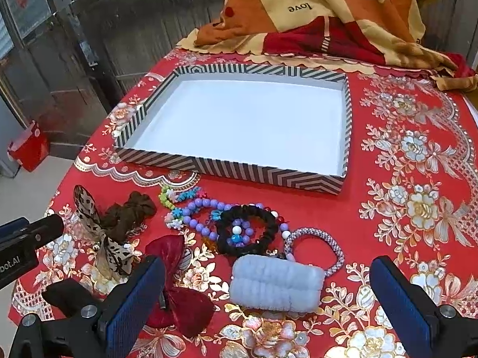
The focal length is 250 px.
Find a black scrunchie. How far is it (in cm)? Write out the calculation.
Location: (237, 212)
Endpoints: (217, 232), (278, 228)
Span in pixels = √((278 − 217)² + (232 − 228)²) = 61 px
Physical span ≈ 6.3 cm
Distance from the camera = focal length × physical span / span in pixels = 250 × 6.3 / 61 = 25.8 cm
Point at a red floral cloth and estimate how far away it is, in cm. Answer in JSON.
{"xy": [421, 199], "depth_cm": 27.4}
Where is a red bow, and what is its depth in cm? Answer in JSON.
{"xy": [191, 308], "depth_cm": 21.5}
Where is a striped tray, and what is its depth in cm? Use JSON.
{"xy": [298, 179], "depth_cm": 27.8}
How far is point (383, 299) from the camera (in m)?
0.093
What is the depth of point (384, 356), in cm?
18.0
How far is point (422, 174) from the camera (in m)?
0.296
